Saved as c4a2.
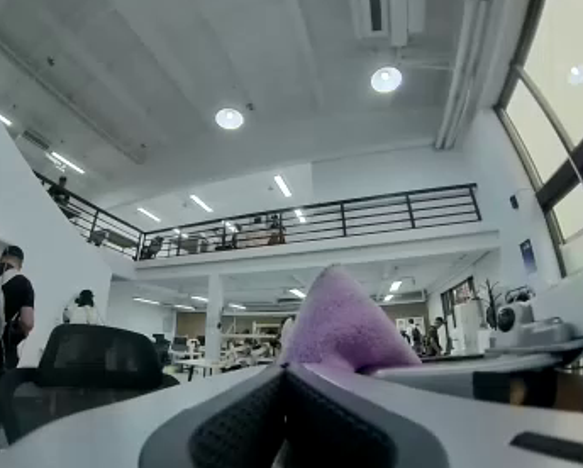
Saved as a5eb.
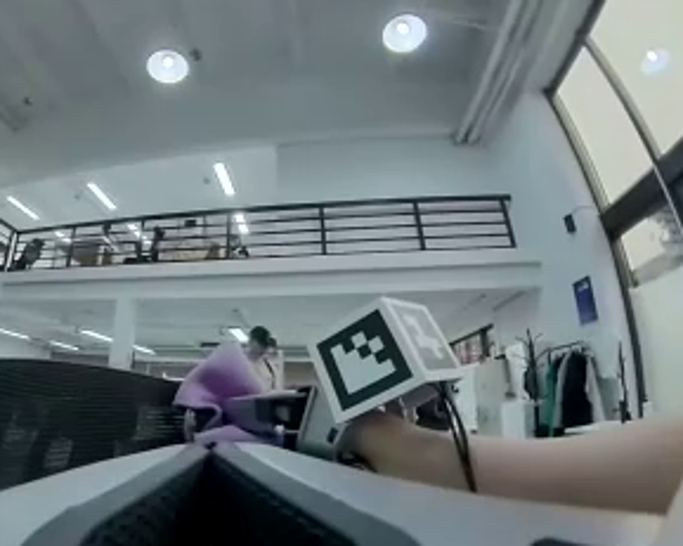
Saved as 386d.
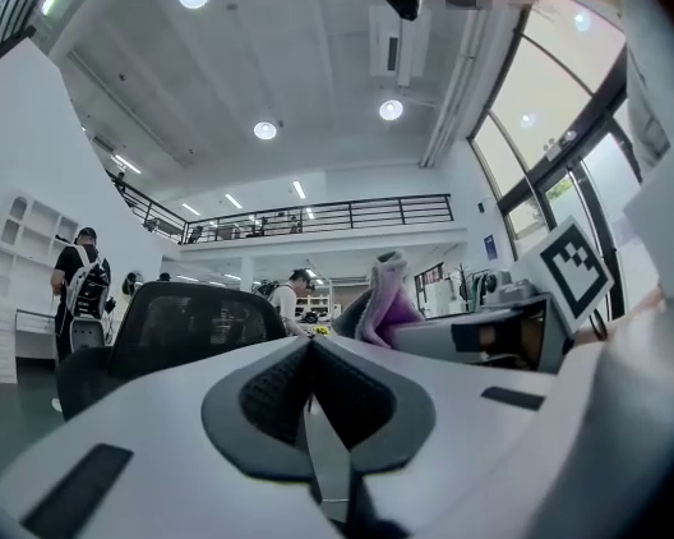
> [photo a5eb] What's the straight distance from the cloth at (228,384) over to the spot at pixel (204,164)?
6.02 m.
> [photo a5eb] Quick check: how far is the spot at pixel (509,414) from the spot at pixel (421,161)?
3.21 m.
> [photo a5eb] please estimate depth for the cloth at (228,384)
0.32 m.
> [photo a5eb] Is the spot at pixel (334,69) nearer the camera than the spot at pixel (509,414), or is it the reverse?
The spot at pixel (509,414).
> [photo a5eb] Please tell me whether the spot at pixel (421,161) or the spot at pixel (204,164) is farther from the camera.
The spot at pixel (204,164).
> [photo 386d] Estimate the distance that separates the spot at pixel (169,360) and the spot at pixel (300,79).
4.84 m.
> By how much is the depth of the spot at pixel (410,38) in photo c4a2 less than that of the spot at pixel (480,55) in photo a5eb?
1.31 m.
